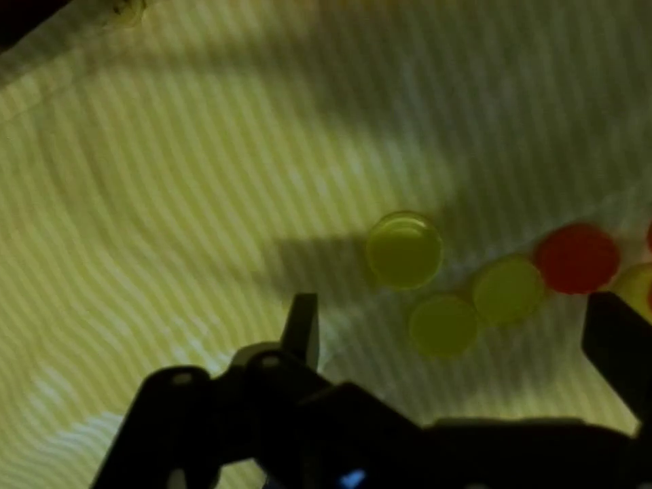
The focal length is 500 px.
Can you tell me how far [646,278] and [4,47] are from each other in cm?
28.1

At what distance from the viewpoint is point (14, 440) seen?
0.260 metres

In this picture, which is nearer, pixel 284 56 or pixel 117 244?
pixel 284 56

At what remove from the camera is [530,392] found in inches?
8.96

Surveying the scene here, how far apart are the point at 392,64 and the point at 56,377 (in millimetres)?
207

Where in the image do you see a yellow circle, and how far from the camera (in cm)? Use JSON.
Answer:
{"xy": [405, 249], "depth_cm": 20.3}

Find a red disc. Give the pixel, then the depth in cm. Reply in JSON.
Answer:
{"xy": [577, 258], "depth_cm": 19.9}

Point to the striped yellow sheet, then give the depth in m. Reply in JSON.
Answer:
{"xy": [195, 176], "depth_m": 0.207}

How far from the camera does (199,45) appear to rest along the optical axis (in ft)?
0.645

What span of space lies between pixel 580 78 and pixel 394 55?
0.227 feet

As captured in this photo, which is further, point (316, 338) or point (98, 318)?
point (98, 318)

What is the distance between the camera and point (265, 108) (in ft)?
0.647

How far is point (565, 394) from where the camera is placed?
0.225m

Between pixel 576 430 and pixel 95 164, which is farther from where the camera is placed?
pixel 95 164

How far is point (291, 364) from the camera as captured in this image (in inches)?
4.55

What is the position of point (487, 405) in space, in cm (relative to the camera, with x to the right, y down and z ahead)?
(7.7, 7.7, 23.3)

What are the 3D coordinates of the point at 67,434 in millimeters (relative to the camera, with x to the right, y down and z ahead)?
(-128, 94, 257)

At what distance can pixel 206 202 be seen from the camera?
0.210m

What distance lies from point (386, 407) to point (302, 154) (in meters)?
0.128

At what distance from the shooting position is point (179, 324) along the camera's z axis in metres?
0.230
